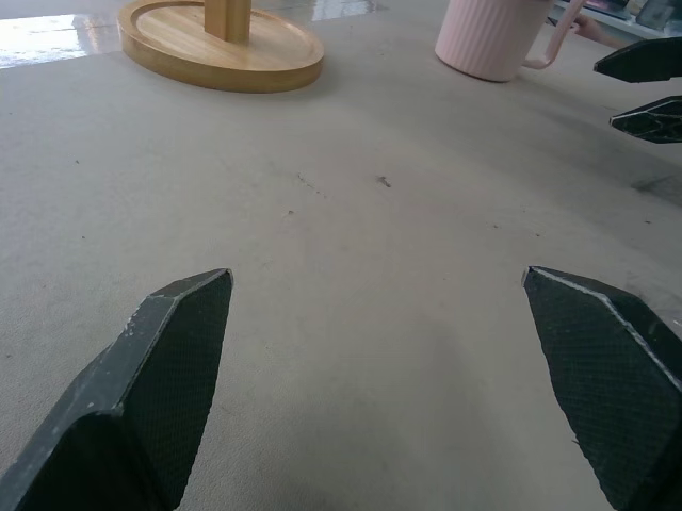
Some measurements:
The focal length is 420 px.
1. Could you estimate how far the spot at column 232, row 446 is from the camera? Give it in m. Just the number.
0.100
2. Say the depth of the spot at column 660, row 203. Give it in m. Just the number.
0.235
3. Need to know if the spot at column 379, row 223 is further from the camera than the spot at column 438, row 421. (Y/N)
Y.
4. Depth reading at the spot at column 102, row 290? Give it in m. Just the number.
0.124
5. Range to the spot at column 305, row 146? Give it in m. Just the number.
0.204
